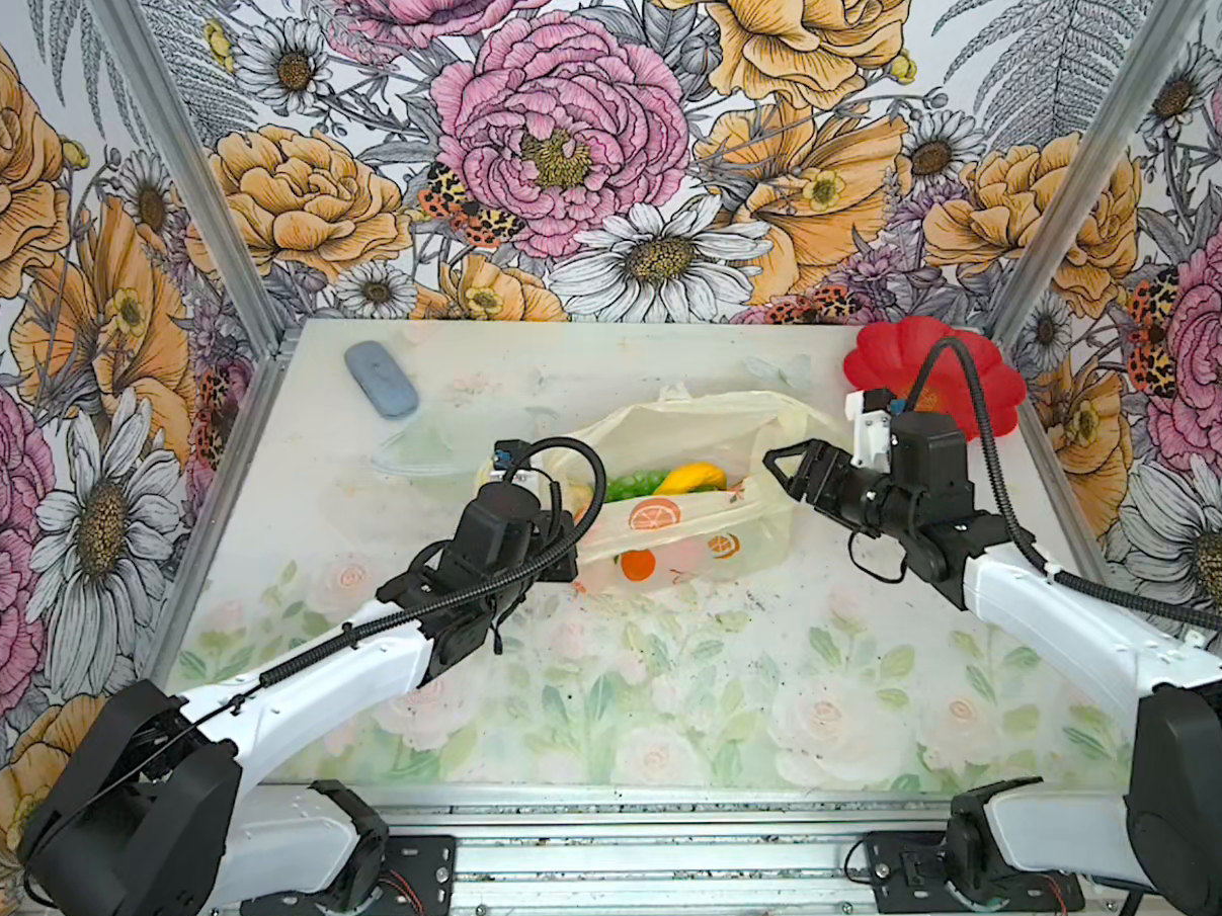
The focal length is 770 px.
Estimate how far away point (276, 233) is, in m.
1.134
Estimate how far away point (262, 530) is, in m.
1.016
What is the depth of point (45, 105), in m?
0.781
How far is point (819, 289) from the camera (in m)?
1.223
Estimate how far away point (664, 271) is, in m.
1.193
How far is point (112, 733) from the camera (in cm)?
43.8
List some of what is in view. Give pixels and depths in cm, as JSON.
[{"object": "blue-grey eraser block", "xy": [383, 383], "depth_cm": 113.0}]
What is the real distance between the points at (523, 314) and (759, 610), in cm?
60.3
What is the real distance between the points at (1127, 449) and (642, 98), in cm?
76.9
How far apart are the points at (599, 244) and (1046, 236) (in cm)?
64.9
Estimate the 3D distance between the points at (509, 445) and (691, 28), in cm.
54.9
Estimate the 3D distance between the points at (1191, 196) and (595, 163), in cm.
71.0
